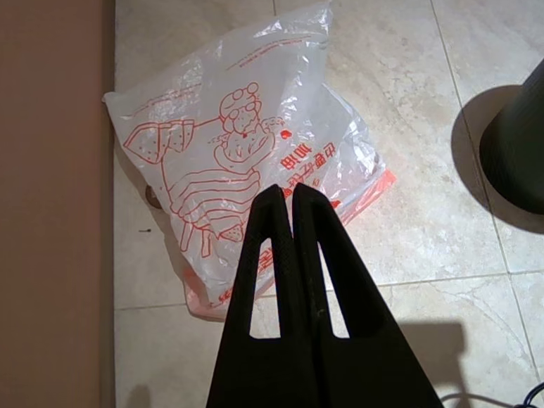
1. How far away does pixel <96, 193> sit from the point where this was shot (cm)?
61.7 centimetres or so.
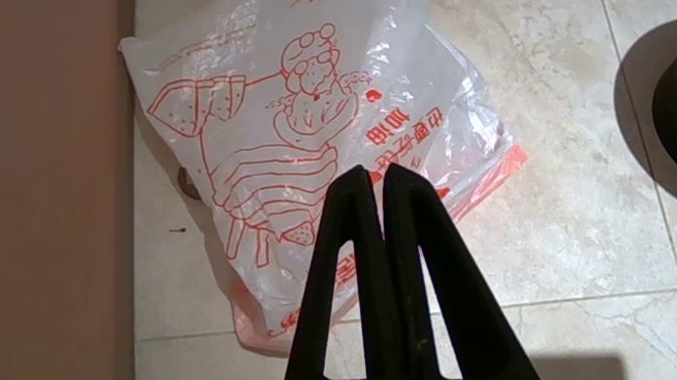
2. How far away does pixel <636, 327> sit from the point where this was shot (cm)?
69.8 centimetres or so.
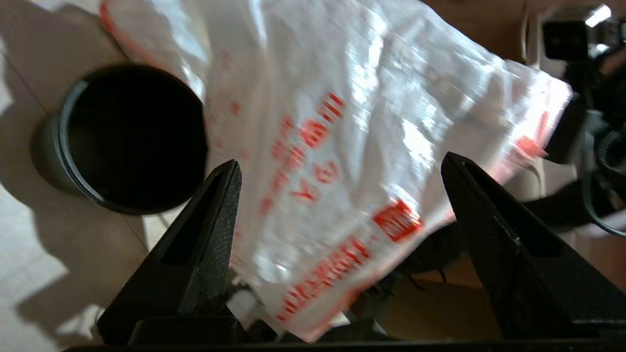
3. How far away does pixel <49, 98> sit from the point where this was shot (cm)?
63.0 centimetres or so.
